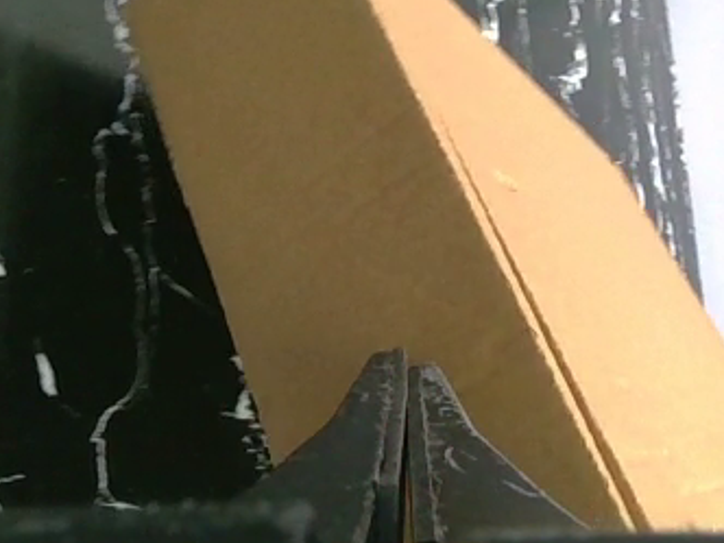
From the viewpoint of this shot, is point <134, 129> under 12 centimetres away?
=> no
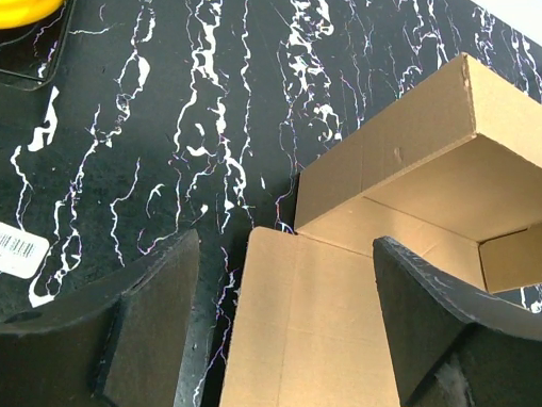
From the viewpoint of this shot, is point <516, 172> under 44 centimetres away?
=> yes
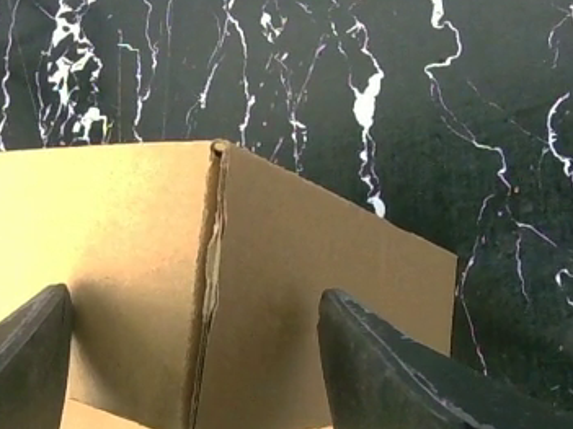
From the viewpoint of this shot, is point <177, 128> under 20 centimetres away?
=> no
